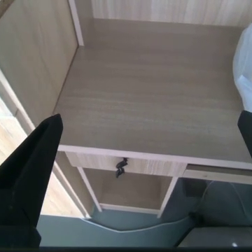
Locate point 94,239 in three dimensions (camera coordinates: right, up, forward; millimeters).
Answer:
(-138, -505, 1015)

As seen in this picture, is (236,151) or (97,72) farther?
(97,72)

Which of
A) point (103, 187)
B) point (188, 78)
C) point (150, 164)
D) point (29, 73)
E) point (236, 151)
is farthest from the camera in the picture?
point (103, 187)

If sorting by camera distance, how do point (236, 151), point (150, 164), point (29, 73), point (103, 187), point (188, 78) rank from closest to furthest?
point (29, 73)
point (236, 151)
point (150, 164)
point (188, 78)
point (103, 187)

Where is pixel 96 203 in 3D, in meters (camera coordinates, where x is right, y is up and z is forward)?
(-0.125, -0.330, 0.972)

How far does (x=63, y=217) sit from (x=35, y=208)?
42.54 inches

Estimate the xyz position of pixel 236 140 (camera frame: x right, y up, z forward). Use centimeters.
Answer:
(23.6, -3.1, 48.4)

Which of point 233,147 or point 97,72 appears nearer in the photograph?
point 233,147

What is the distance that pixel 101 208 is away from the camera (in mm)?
1056

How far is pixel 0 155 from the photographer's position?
51.6cm

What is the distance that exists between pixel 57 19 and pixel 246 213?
111.8 centimetres

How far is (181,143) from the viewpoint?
1.575 feet

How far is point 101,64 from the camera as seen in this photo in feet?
2.022

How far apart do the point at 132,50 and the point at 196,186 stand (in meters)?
0.791

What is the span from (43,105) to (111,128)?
0.486 ft

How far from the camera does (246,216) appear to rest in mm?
1057

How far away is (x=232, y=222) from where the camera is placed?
1.043 meters

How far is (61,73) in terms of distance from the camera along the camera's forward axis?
0.554 meters

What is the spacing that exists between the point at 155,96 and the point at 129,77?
0.292ft

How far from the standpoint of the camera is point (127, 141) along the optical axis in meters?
0.483

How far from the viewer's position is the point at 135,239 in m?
1.010

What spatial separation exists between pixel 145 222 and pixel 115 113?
0.719m
